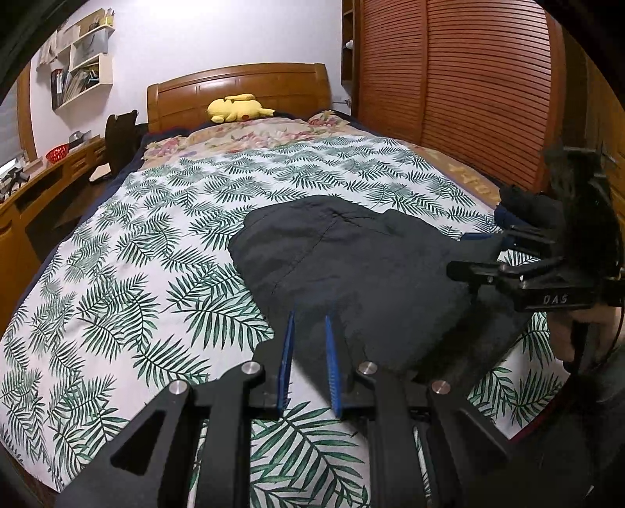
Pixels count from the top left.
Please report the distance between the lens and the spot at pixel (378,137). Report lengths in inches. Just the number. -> 35.1
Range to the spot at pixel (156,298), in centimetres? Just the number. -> 30.7
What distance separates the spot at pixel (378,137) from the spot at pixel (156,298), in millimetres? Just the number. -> 969
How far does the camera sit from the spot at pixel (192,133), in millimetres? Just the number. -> 1279
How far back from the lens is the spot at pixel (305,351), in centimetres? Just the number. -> 21.2
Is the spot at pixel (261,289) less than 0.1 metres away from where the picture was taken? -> no
